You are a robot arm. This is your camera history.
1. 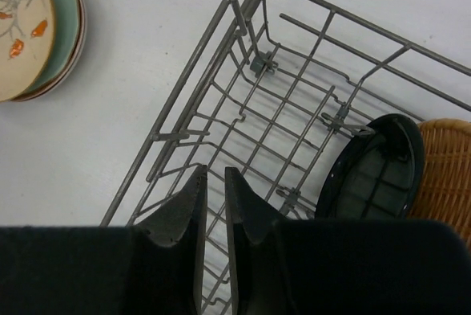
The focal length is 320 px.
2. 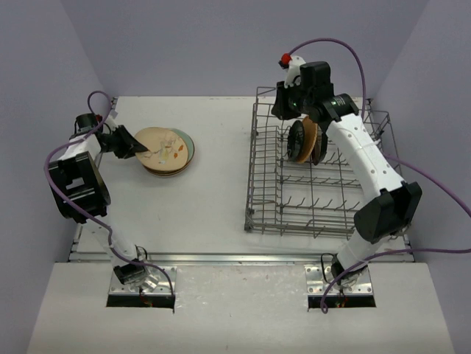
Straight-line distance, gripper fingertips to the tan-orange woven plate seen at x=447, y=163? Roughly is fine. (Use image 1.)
199 mm

